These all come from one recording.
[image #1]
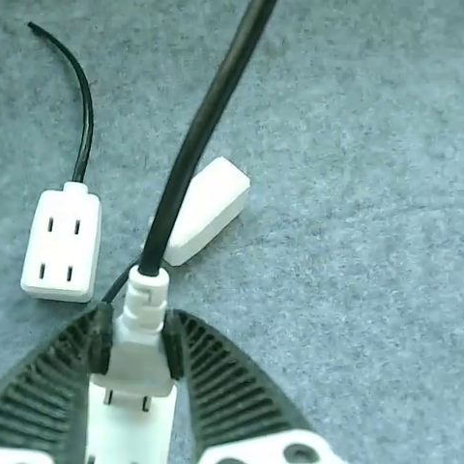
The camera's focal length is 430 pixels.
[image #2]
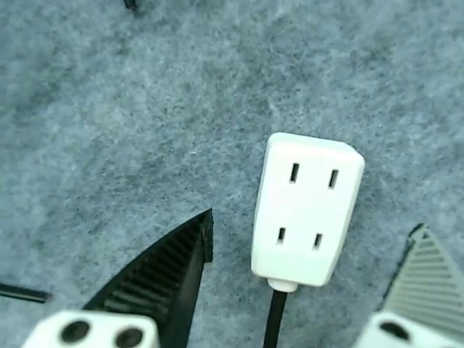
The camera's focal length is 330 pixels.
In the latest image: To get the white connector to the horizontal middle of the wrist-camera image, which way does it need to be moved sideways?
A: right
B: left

B

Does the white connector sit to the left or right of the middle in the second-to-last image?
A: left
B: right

A

